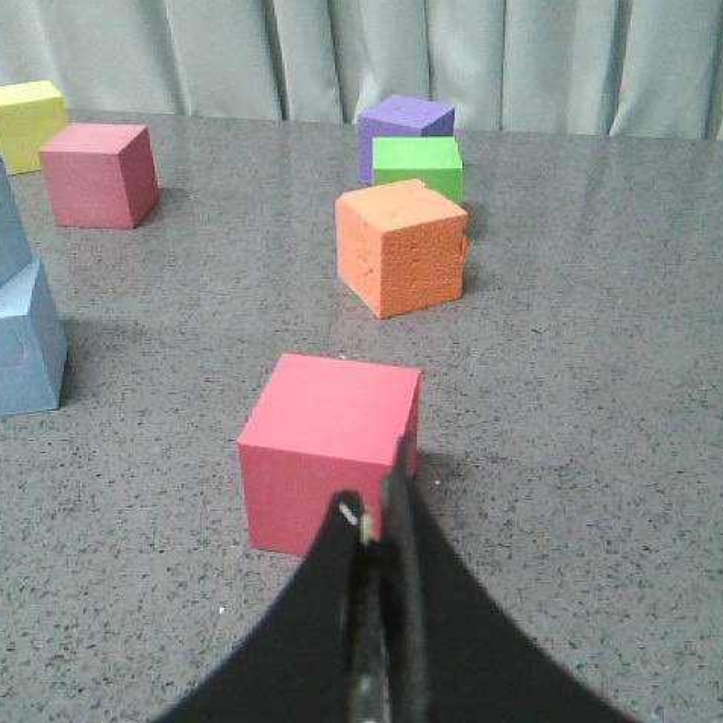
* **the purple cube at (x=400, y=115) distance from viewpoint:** 0.604m
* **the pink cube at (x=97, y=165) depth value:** 0.543m
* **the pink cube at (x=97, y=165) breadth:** 0.081m
